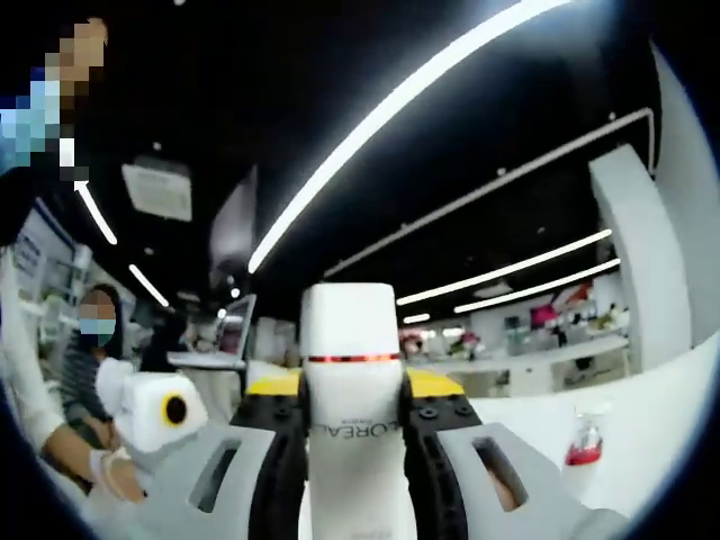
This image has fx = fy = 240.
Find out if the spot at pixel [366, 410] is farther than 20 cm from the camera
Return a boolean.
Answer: False
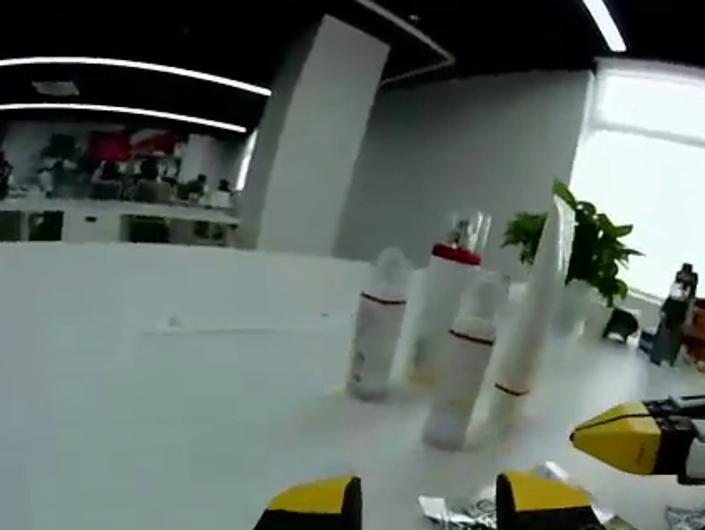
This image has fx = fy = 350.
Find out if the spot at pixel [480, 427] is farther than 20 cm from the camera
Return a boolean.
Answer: True
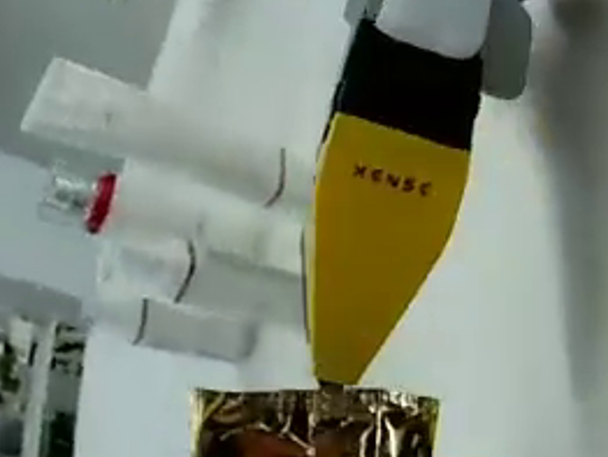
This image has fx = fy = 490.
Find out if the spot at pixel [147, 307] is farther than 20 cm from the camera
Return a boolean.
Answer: True
